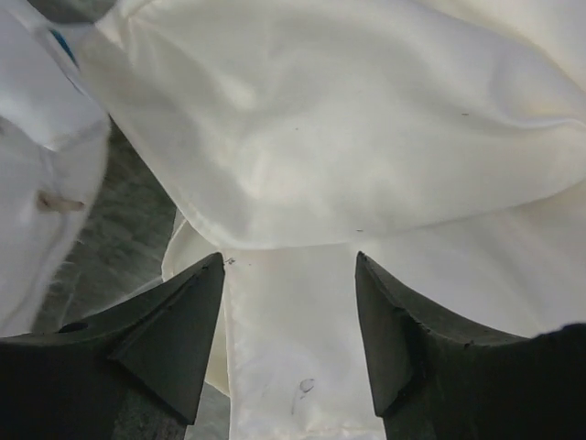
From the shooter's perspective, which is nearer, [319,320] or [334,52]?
[334,52]

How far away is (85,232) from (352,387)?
0.251 m

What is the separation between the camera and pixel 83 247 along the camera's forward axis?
29.2 cm

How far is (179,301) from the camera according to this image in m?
0.097

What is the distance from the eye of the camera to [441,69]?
19.9 cm

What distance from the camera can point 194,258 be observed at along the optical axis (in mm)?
274

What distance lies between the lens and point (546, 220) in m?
0.218

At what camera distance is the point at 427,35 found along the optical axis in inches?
7.67

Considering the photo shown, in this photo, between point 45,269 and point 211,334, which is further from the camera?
point 45,269

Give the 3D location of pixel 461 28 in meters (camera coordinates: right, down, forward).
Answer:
(0.087, -0.102, 0.193)

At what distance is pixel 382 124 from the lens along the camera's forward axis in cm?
22.1

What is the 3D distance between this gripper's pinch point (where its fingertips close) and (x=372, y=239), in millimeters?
110

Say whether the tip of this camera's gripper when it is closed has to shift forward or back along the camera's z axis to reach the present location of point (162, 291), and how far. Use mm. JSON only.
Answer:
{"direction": "back", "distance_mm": 48}

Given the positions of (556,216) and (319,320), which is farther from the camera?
(319,320)

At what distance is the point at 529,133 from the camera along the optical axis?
208mm

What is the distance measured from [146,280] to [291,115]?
0.180m

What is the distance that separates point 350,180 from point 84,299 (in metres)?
0.254

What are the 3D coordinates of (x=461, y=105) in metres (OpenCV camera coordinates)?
(0.093, -0.065, 0.207)

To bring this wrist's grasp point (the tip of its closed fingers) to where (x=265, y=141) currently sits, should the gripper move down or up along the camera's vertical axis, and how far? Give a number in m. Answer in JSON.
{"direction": "up", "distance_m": 0.069}

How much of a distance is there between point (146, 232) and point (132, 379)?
0.224 m

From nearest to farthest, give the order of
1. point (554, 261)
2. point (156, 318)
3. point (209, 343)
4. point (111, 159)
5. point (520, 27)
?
point (156, 318) → point (209, 343) → point (520, 27) → point (554, 261) → point (111, 159)

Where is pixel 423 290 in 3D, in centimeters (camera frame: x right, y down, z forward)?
(8.6, 5.0, 25.1)

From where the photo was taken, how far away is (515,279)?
232 millimetres

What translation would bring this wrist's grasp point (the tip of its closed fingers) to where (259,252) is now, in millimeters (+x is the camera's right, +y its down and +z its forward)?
(-25, 7, 115)

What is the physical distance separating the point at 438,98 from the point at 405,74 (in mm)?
24

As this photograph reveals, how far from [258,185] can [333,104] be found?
0.073 meters

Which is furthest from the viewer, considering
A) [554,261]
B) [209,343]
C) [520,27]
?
[554,261]
